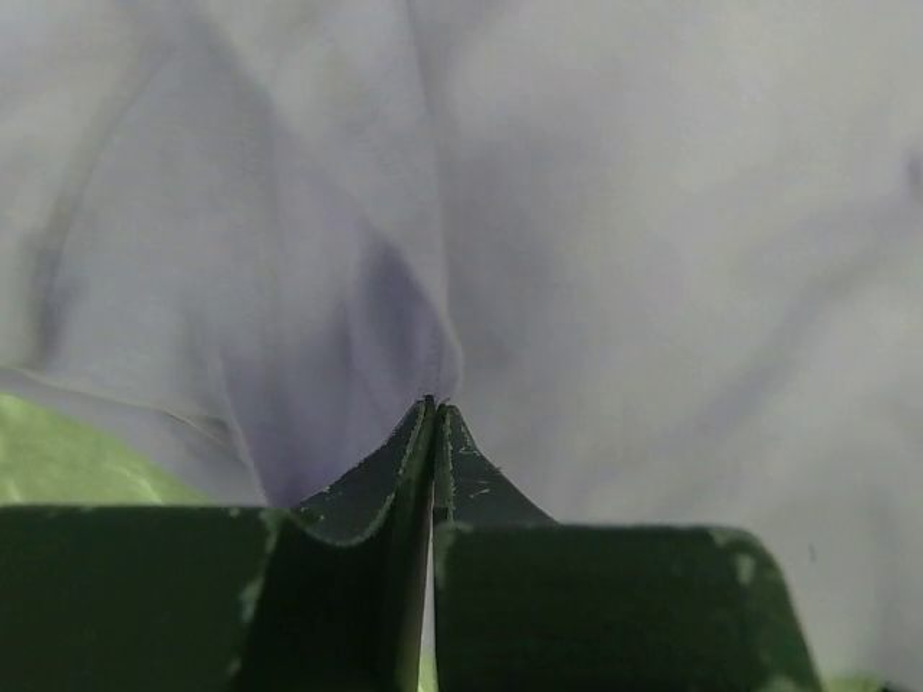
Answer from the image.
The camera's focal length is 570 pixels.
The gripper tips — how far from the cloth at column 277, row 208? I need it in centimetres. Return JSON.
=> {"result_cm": 7.9}
